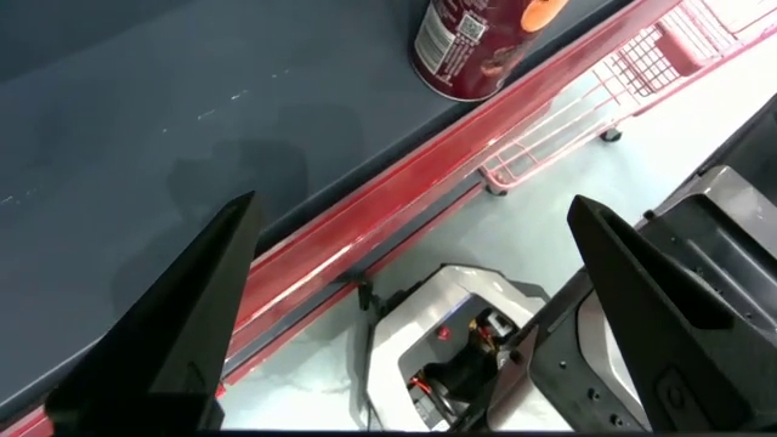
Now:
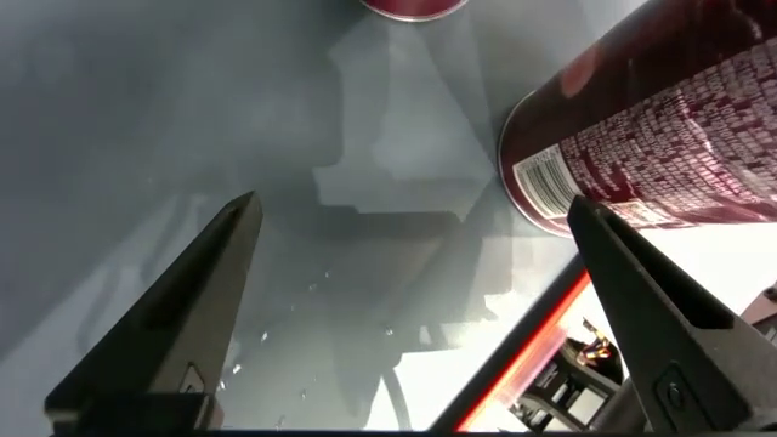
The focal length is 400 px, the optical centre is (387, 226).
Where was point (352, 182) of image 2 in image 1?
[321, 26]
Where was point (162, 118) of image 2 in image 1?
out of view
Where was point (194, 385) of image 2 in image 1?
on the gripper
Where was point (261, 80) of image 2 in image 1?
out of view
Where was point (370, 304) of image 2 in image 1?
[317, 100]
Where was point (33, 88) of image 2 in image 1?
out of view
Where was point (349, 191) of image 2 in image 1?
[318, 30]
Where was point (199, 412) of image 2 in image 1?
on the gripper
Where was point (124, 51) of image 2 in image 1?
out of view
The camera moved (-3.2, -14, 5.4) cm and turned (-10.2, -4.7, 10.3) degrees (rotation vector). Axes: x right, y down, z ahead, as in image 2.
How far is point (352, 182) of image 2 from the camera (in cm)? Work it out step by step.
Same point in image 1: (321, 26)
Lens distortion: small
Corrected for the turn = (321, 26) rotated by (10.2, 4.7, -10.3) degrees = (304, -54)
Disparity in y = -54 - 182 = -236 px
Pixels from centre = -54 - 226 = -280 px
Depth = (focal length × move down - pixels from centre × move ahead) / disparity = (400 × (-14) - (-280) × 5.4) / (-236) = (-5600 - (-1512)) / (-236) = -4088 / (-236) = 17.3 cm
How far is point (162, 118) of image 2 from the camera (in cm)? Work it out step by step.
Same point in image 1: out of view, so can't triangulate
Depth ≈ 16.5 cm
